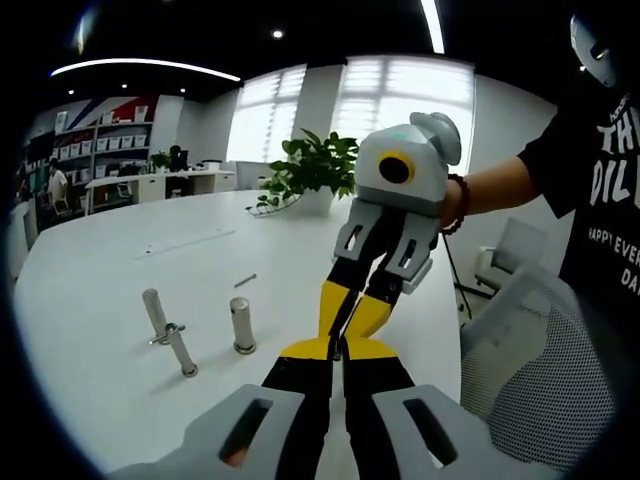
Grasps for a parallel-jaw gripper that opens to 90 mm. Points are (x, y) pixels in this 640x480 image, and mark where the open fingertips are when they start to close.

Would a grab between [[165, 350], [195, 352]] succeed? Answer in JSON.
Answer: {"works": true}

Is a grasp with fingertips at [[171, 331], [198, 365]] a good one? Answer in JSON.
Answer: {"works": true}

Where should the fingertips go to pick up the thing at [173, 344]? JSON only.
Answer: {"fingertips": [[158, 355], [206, 340]]}

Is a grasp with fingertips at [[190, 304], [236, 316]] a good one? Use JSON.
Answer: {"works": false, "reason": "finger_hits_object"}

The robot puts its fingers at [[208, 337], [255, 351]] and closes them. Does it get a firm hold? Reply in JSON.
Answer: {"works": false, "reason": "misses"}

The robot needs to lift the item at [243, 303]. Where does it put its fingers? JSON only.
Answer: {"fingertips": [[216, 317], [269, 331]]}

